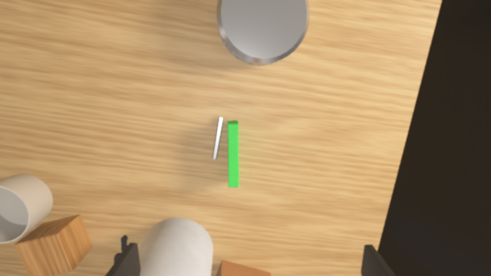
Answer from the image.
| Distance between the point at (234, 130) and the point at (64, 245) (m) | 0.201 |
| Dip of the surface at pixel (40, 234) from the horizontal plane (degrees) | 90 |
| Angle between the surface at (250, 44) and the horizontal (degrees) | 0 |
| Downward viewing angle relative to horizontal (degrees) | 79 |
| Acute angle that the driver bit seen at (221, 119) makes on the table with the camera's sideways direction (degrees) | 80 |
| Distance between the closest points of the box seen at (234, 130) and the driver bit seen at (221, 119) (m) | 0.004 |
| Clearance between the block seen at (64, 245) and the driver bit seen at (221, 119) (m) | 0.159 |
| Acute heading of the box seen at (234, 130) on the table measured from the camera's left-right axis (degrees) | 90 |
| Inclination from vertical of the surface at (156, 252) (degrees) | 0 |
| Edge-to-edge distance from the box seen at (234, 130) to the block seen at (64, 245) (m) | 0.168 |
